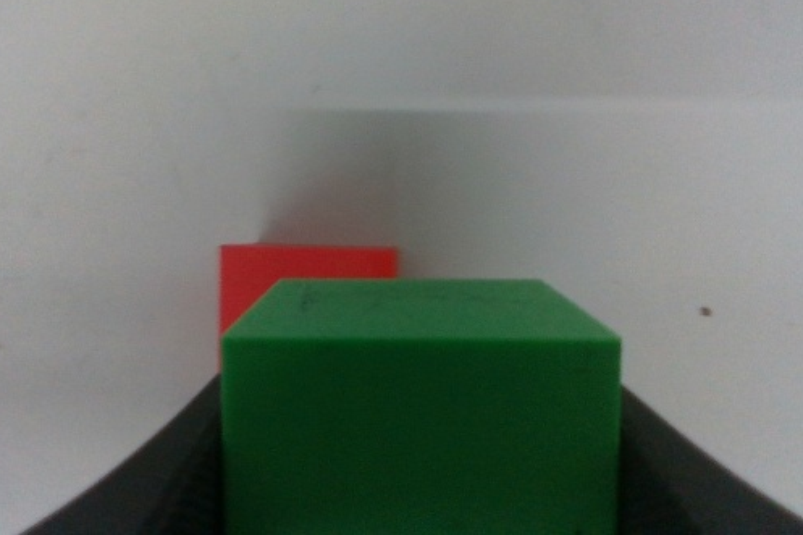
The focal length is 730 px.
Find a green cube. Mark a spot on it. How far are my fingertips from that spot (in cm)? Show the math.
Where the fingertips would meet: pixel (411, 437), depth ≈ 11.9 cm
Green cube: pixel (422, 391), depth ≈ 10.0 cm
Forward = object depth - fingertip depth = 10.0 - 11.9 = -1.9 cm
Right of the fingertips ≈ 0.1 cm
Down from the fingertips ≈ -1.1 cm
Straight-line distance = √(forward² + right² + down²) = √((-1.9)² + 0.1² + (-1.1)²) = 2.2 cm
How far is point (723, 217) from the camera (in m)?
0.248
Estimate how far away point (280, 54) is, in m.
0.252
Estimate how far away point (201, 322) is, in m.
0.257
